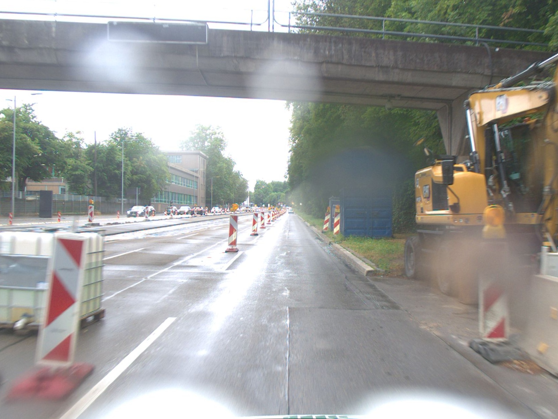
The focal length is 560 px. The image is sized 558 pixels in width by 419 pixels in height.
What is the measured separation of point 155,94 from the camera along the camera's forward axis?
57.8ft

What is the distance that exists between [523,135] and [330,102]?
734 cm

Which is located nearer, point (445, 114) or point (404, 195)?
point (445, 114)

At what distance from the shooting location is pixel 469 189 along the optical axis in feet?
34.2

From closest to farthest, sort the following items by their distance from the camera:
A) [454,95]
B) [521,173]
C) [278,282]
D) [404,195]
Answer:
[521,173]
[278,282]
[454,95]
[404,195]

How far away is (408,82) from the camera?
48.2ft

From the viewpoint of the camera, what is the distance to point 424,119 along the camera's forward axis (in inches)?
829

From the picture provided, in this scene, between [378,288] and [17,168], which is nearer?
[378,288]

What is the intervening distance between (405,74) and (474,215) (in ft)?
17.8

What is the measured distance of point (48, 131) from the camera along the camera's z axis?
192 feet

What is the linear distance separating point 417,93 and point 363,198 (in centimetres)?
1142

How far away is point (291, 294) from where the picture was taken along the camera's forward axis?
1038cm

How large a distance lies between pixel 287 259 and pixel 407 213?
15151 millimetres

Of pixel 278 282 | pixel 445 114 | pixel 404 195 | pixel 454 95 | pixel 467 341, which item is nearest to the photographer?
pixel 467 341

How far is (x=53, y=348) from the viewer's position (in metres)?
4.85

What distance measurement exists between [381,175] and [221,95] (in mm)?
21782

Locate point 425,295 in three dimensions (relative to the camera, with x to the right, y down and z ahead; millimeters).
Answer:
(2755, 1539, 10502)

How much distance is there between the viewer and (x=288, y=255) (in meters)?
19.2

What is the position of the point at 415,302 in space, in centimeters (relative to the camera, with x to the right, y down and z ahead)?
(237, 153, 967)

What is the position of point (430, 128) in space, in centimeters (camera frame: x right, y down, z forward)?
(558, -283, 2057)

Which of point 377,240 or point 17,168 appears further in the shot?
point 17,168

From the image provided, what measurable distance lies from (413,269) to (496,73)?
545 cm

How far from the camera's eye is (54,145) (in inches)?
2301
